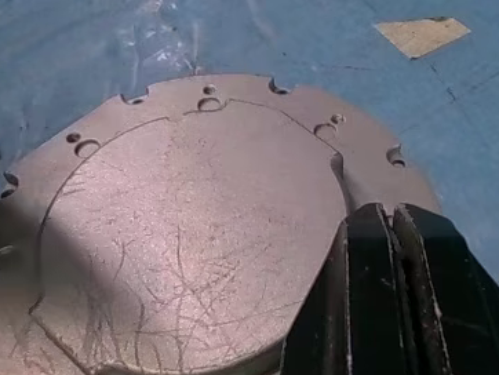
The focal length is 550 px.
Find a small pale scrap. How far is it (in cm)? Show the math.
Location: (416, 39)
Endpoints: (390, 41), (466, 34)
Apparent span = sqrt((466 - 390)^2 + (41 - 34)^2) = 76 px
Real span: about 2.7 cm
Depth = focal length * real span / apparent span = 550 * 2.7 / 76 = 19.5 cm
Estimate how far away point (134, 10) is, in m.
0.257
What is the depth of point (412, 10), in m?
0.206
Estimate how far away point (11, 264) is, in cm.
11.1
